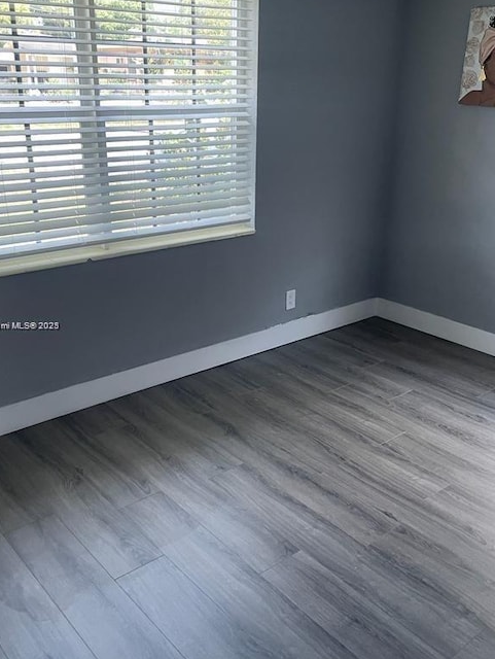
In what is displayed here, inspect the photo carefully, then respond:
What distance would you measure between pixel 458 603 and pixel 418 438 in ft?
3.39

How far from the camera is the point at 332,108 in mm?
3747

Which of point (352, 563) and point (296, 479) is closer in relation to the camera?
point (352, 563)

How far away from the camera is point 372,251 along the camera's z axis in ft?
14.2

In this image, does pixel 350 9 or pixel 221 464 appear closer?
pixel 221 464

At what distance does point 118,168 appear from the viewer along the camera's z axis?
118 inches

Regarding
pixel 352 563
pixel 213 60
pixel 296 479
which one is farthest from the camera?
pixel 213 60

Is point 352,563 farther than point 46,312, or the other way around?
point 46,312

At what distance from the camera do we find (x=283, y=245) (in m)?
3.77

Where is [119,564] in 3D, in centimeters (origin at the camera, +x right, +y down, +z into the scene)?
(-43, 79, 223)

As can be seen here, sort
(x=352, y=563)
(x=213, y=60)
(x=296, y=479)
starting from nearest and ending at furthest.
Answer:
(x=352, y=563) → (x=296, y=479) → (x=213, y=60)

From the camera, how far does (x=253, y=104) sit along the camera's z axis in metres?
3.39

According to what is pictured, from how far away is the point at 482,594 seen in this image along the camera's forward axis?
6.95 feet

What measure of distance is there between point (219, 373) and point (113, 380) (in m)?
0.62

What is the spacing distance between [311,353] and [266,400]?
2.18 ft

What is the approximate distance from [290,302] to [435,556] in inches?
76.8

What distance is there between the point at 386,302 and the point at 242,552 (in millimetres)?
2574

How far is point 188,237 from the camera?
3.37 m

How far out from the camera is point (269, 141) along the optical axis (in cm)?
351

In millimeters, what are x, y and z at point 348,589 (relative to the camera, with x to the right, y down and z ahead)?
(328, 845, 2133)

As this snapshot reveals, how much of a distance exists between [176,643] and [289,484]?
2.89 ft

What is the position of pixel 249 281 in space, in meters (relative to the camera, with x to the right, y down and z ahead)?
(0.01, -0.27, 3.68)

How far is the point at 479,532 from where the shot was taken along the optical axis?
2.41m
